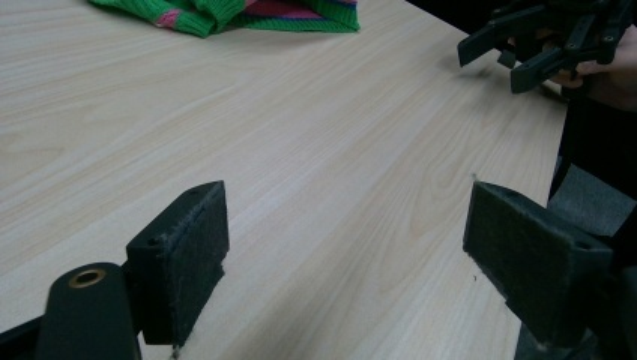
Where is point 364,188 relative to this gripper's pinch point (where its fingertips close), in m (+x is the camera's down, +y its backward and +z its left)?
(-0.002, -0.090, -0.019)

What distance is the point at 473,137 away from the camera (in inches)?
10.71

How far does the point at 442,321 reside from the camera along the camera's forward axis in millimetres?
159

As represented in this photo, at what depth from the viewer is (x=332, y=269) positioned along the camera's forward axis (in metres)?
0.163

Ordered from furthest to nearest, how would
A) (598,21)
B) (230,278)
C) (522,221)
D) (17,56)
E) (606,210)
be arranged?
(606,210), (598,21), (17,56), (230,278), (522,221)

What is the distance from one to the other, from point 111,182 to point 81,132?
40mm

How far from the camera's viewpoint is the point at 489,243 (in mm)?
88

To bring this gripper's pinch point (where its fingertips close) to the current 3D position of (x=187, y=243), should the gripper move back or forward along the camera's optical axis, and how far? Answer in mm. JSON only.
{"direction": "back", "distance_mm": 42}

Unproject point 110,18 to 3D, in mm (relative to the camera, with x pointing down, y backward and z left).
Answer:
(-124, -249, 160)

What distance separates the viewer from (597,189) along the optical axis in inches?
55.89

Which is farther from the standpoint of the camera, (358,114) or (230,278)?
(358,114)

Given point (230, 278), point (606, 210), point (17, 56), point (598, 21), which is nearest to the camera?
point (230, 278)

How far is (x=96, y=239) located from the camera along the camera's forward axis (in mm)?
142

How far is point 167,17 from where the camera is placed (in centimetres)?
25.2

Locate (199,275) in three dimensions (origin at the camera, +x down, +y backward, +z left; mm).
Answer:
(23, -79, 29)

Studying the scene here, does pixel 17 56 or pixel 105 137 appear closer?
pixel 105 137

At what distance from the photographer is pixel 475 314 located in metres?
0.166

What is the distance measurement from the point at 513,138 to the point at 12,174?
34.5 cm

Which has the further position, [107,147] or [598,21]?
[598,21]

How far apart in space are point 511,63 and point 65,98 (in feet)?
1.460

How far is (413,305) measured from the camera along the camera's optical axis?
6.34 inches

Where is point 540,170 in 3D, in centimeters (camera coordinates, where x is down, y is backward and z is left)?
(-0.8, -26.6, -18.2)

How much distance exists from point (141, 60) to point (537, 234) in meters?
0.251

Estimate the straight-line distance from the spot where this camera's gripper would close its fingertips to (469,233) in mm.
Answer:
40

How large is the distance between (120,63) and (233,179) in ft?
0.401

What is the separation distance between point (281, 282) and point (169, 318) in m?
0.088

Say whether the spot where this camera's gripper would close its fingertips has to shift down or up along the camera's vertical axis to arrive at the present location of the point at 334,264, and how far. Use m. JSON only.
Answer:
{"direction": "down", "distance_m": 0.035}
